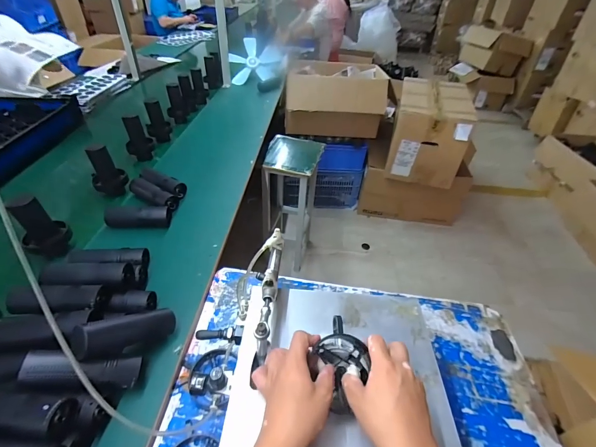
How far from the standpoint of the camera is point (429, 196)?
1.959 metres

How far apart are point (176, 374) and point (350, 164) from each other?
1736 millimetres

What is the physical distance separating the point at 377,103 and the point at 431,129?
0.359 metres

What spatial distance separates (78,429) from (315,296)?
0.413m

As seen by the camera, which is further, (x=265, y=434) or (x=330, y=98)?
(x=330, y=98)

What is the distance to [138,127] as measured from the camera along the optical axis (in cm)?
112.6

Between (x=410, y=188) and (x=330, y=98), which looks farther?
(x=410, y=188)

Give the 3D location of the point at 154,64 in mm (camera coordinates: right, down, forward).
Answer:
(-1048, -1161, 2268)

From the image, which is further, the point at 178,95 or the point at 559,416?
the point at 178,95

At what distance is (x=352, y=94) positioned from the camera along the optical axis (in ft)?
5.762

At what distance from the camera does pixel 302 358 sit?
1.283 ft

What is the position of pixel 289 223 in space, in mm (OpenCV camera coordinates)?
(-55, -2, 2060)

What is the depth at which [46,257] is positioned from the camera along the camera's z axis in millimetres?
786

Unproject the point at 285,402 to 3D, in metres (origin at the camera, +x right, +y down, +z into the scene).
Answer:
(-0.014, 0.203, 0.351)

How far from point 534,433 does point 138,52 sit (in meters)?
2.789

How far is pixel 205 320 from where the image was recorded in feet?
2.270

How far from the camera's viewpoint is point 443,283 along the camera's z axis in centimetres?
171.0

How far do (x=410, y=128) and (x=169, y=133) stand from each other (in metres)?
1.181

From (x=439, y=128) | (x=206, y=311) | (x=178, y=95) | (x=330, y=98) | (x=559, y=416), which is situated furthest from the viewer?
(x=330, y=98)

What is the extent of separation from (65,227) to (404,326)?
836 mm

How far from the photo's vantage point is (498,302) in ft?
5.492

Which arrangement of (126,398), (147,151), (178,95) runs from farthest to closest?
(178,95)
(147,151)
(126,398)

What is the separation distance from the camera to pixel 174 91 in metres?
1.366
